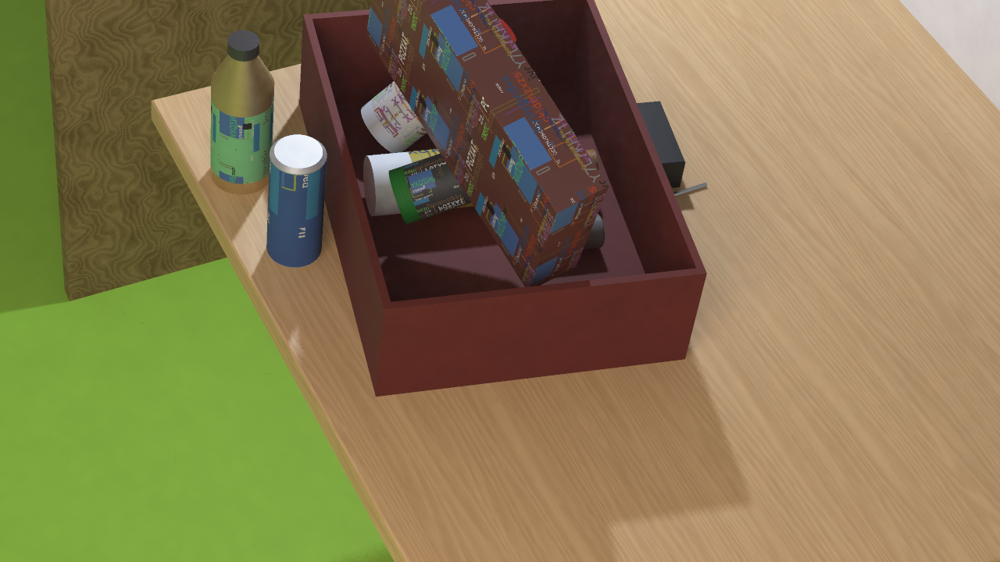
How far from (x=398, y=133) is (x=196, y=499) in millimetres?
703

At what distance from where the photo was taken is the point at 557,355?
1.972 m

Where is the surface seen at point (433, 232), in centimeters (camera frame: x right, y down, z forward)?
(-6.5, -4.8, 210.0)

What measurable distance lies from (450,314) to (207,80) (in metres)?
0.870

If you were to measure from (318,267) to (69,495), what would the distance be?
0.711m

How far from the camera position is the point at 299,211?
1990 mm

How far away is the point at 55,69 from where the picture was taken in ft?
8.280

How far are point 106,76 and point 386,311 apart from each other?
33.09 inches

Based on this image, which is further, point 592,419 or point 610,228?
point 610,228

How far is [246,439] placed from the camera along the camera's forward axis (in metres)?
2.695

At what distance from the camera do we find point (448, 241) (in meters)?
2.093

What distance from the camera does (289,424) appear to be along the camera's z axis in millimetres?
2718

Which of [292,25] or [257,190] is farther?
[292,25]

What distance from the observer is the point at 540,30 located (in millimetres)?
2206

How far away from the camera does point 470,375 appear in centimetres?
196.3

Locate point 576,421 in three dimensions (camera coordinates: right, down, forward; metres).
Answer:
(0.070, 0.130, 1.957)

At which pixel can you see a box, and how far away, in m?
[493,128], 1.835 m

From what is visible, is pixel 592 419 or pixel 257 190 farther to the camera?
pixel 257 190
